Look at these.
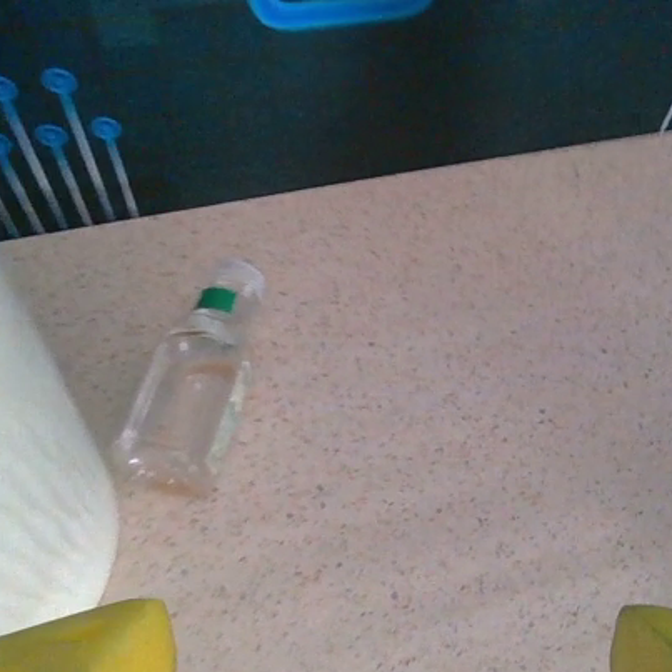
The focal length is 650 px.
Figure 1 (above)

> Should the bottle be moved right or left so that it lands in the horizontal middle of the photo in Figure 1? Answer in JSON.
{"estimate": "right"}
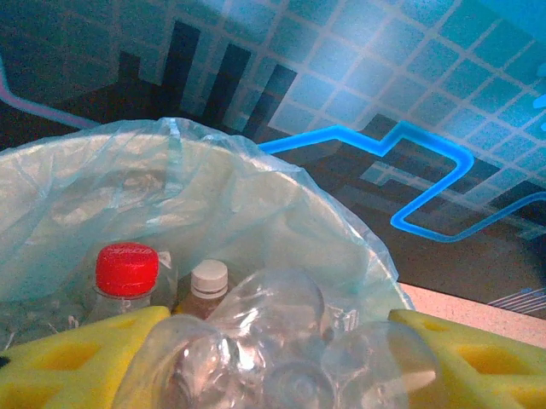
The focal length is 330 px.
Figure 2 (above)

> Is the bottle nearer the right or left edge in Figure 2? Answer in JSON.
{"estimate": "left"}
